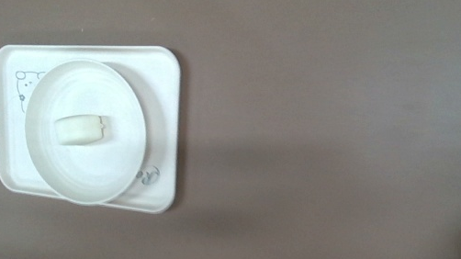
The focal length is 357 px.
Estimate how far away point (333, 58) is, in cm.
40.8
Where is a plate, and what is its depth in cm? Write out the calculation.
Position in the image: (83, 173)
Opposite edges: (85, 60), (85, 204)
Size in the image = 204 - 60 = 144 px
Real size ≈ 20.6 cm
Distance from the camera = focal length × real size / size in the image = 357 × 20.6 / 144 = 51.1 cm
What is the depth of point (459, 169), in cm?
38.6
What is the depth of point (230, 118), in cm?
45.2
